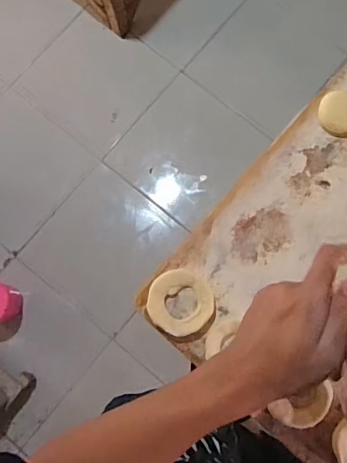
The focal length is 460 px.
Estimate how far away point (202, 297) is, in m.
0.489
